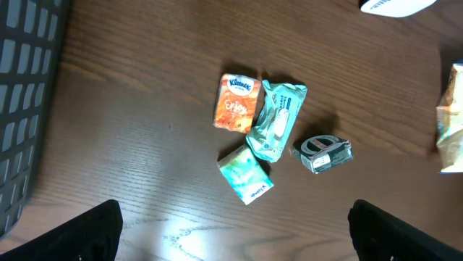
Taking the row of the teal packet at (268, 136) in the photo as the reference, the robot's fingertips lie below it.
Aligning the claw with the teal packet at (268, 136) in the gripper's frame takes 5 centimetres right and 8 centimetres down.
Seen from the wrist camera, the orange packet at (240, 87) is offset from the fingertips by 1 centimetre right.
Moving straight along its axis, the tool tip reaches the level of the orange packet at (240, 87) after 24 centimetres.
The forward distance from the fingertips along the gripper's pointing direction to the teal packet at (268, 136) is 22 centimetres.
